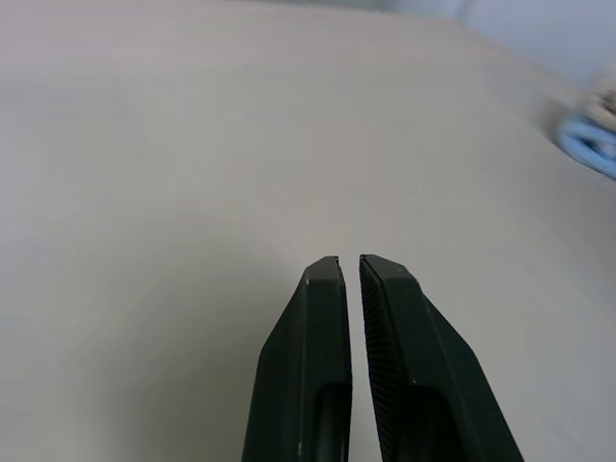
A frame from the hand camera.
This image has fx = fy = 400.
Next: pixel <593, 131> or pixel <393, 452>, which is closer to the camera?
Closer: pixel <393, 452>
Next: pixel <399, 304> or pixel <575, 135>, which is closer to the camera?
Closer: pixel <399, 304>
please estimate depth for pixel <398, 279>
It's roughly 78 mm from the lens.
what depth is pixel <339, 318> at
The camera is 67 mm from pixel <339, 318>.
